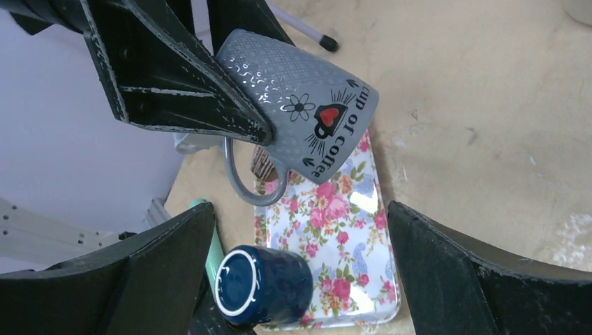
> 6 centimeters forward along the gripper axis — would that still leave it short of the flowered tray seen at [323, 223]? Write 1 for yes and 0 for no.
1
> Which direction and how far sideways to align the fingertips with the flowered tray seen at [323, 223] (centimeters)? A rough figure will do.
Right: 3 centimeters.
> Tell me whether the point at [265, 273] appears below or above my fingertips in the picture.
Below.
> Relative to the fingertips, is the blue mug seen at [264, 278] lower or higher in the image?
Lower.
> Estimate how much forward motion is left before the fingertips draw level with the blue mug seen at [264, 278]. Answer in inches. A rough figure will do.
~2 inches.
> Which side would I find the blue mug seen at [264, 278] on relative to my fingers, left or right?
Left.
